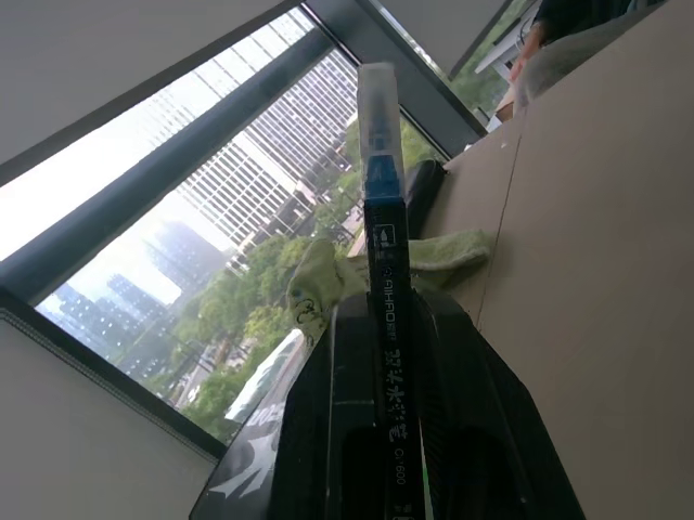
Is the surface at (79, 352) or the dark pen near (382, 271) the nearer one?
It's the dark pen near (382, 271).
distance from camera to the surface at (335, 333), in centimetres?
Approximately 7.8 cm.
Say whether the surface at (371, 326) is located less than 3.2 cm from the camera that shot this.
no
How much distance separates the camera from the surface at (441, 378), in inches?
It's 2.6 in away.
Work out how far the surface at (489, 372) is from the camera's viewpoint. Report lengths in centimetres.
The depth is 6.9 cm.
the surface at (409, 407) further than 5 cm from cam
yes
